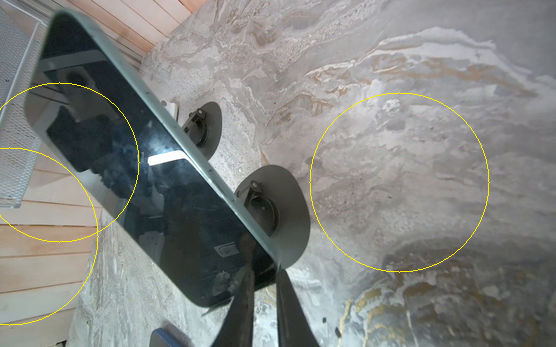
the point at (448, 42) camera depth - 11.2 cm
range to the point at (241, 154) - 20.4 cm
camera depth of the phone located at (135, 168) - 9.5 cm
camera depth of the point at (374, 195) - 11.9 cm
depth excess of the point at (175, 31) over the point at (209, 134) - 16.4 cm
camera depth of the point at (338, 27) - 16.1 cm
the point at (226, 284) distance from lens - 10.6 cm
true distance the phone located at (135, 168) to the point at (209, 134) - 15.8 cm
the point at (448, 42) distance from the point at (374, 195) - 9.2 cm
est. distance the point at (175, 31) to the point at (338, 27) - 38.9 cm
